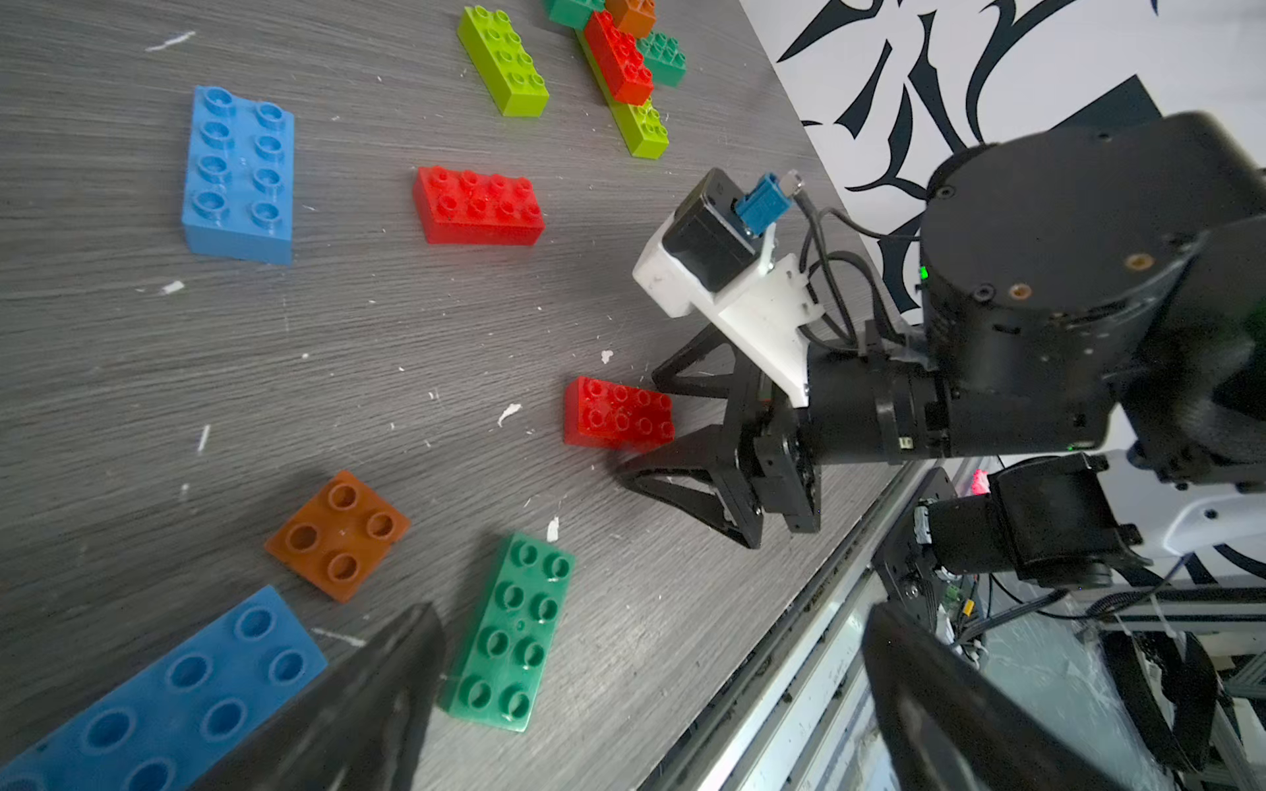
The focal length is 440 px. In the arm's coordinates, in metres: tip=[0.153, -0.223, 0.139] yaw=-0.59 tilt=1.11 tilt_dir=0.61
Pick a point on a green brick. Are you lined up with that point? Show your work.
Green brick: at (494, 677)
Going straight down, the gripper lands at: (484, 638)
Error right in the image ≈ 0.007 m
Error up in the image ≈ -0.012 m
Image right, in the arm's axes = (cos(yaw), sin(yaw)) = (cos(-0.59), sin(-0.59)) = (0.831, -0.556)
Image up, in the arm's axes = (-sin(yaw), cos(yaw)) = (0.556, 0.831)
Move = error right × image right + error up × image up = 0.007 × (0.831, -0.556) + (-0.012) × (0.556, 0.831) = (-0.001, -0.014) m
Target = tip + move = (0.153, -0.223) + (-0.001, -0.014) = (0.152, -0.237) m
Distance to move = √((-0.001)² + (-0.014)²) = 0.014 m
Lined up (within 0.02 m)? 0.014 < 0.02, so yes
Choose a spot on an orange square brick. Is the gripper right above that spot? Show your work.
Orange square brick: at (336, 539)
Going straight down, the gripper lands at: (484, 638)
Error right in the image ≈ -0.056 m
Error up in the image ≈ 0.028 m
Image right, in the arm's axes = (cos(yaw), sin(yaw)) = (cos(-0.59), sin(-0.59)) = (0.831, -0.556)
Image up, in the arm's axes = (-sin(yaw), cos(yaw)) = (0.556, 0.831)
Move = error right × image right + error up × image up = -0.056 × (0.831, -0.556) + 0.028 × (0.556, 0.831) = (-0.031, 0.054) m
Target = tip + move = (0.153, -0.223) + (-0.031, 0.054) = (0.122, -0.169) m
Distance to move = √((-0.031)² + 0.054²) = 0.062 m
Lined up (within 0.02 m)? 0.062 ≥ 0.02, so no
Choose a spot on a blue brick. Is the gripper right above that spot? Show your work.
Blue brick: at (239, 174)
Going straight down, the gripper lands at: (484, 638)
Error right in the image ≈ -0.126 m
Error up in the image ≈ 0.153 m
Image right, in the arm's axes = (cos(yaw), sin(yaw)) = (cos(-0.59), sin(-0.59)) = (0.831, -0.556)
Image up, in the arm's axes = (-sin(yaw), cos(yaw)) = (0.556, 0.831)
Move = error right × image right + error up × image up = -0.126 × (0.831, -0.556) + 0.153 × (0.556, 0.831) = (-0.020, 0.197) m
Target = tip + move = (0.153, -0.223) + (-0.020, 0.197) = (0.133, -0.026) m
Distance to move = √((-0.020)² + 0.197²) = 0.198 m
Lined up (within 0.02 m)? 0.198 ≥ 0.02, so no
